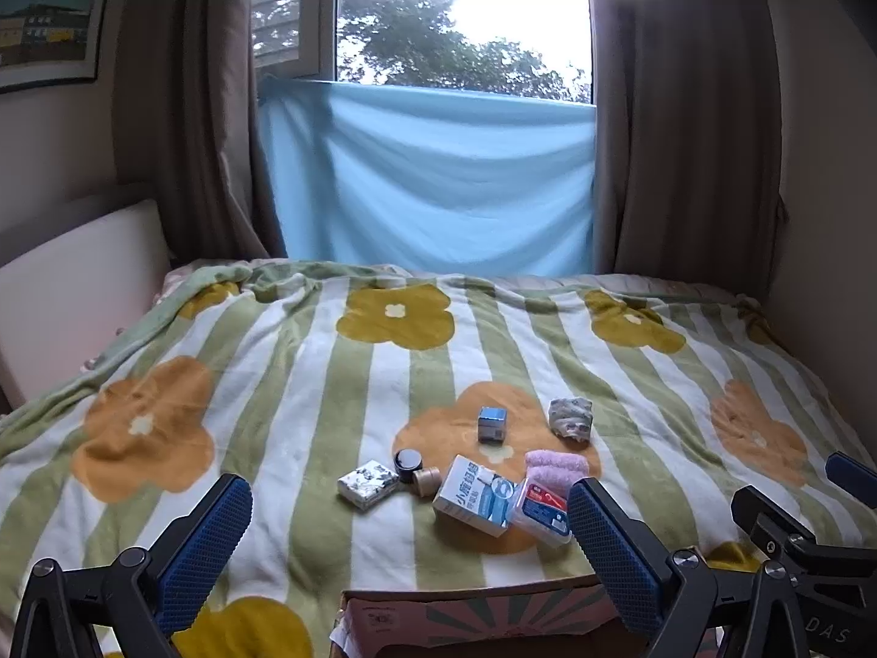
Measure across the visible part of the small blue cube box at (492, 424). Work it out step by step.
Physical span ≈ 5.3 cm
Edge pixels: (491, 445), (493, 407)
Span in the image = √((493 - 491)² + (445 - 407)²) = 38 px
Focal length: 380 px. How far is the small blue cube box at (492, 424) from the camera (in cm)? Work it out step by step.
Depth = focal length · physical span / span in the image = 380 · 5.3 / 38 = 53.0 cm
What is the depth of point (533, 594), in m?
0.247
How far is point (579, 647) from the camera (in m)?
0.256
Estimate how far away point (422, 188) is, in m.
1.092
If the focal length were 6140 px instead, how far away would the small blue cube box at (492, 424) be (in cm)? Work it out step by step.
Depth = focal length · physical span / span in the image = 6140 · 5.3 / 38 = 856.4 cm
